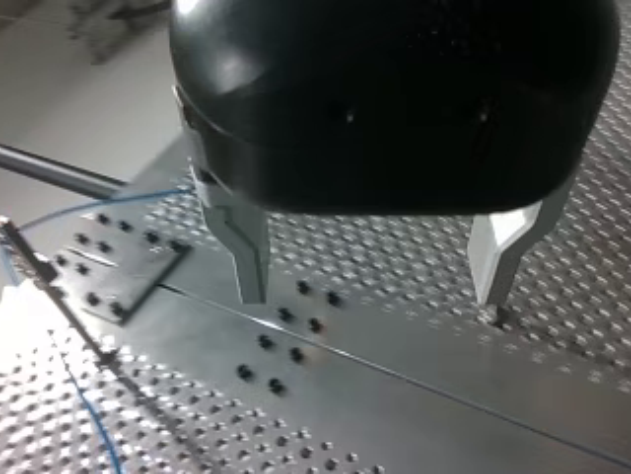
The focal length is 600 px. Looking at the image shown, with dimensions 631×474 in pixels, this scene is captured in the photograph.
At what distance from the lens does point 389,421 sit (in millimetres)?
420

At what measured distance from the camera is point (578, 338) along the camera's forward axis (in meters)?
0.442

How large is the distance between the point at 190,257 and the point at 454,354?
0.260m

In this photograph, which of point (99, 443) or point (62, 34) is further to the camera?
point (62, 34)

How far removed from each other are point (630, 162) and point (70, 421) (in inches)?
20.88

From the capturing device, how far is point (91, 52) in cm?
229.6

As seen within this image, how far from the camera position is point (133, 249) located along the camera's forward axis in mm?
580

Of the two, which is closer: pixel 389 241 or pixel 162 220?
pixel 389 241

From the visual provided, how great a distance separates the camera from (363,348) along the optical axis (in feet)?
1.522

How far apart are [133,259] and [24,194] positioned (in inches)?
59.50

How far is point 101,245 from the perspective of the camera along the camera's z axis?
1.949 feet

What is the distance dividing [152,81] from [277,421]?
1.964 metres

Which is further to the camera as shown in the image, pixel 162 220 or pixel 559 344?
pixel 162 220

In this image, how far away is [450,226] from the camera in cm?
53.8

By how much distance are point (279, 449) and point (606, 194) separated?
35.8 cm

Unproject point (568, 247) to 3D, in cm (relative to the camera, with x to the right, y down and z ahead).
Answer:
(21.1, 0.9, 49.8)

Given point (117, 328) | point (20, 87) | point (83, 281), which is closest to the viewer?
point (117, 328)

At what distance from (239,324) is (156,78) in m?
1.895

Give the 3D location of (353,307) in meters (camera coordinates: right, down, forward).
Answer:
(0.032, 0.058, 0.493)

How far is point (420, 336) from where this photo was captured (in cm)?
46.3

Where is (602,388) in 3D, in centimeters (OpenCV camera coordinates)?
(19.9, 10.4, 41.1)

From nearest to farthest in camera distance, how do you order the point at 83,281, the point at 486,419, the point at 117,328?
the point at 486,419 → the point at 117,328 → the point at 83,281

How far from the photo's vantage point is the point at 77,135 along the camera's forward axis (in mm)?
2042
